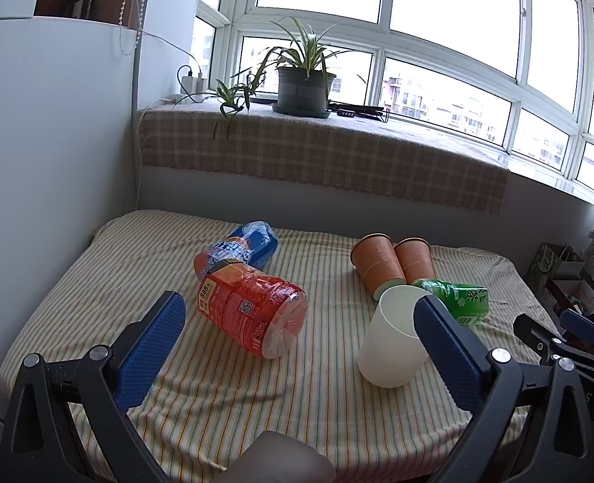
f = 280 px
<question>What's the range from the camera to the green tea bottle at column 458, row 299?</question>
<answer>It's roughly 31.2 centimeters from the lens.</answer>
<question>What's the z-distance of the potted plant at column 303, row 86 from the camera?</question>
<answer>About 56.3 centimeters from the camera.</answer>
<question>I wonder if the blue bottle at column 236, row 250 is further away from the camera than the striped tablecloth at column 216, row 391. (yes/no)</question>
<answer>Yes</answer>
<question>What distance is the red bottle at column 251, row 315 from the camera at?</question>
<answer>It's 24.2 centimeters away.</answer>
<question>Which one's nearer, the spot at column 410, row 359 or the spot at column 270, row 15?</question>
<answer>the spot at column 410, row 359</answer>
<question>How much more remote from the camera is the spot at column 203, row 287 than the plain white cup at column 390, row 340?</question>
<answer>5.5 centimeters behind.</answer>
